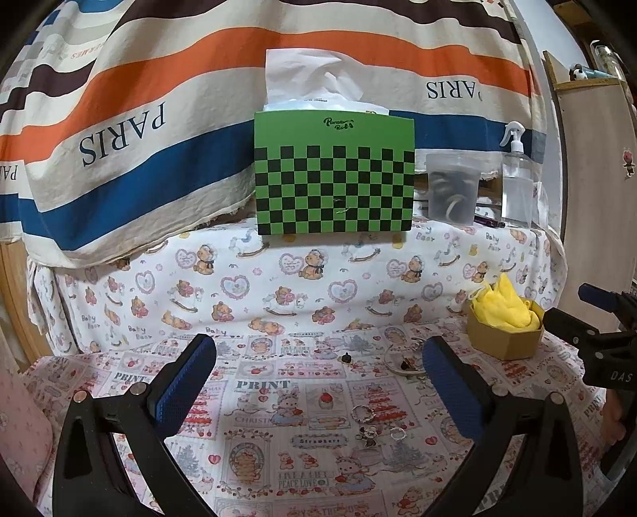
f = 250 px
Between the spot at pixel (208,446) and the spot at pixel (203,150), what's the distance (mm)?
About 303 mm.
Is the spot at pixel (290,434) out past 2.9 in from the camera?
yes
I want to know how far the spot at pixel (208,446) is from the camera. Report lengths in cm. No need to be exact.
14 cm.
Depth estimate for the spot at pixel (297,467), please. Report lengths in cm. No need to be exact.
Close to 13 cm.
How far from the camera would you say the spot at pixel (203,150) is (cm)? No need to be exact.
Looks like 24 cm.
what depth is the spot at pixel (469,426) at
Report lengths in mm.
55 mm or so.
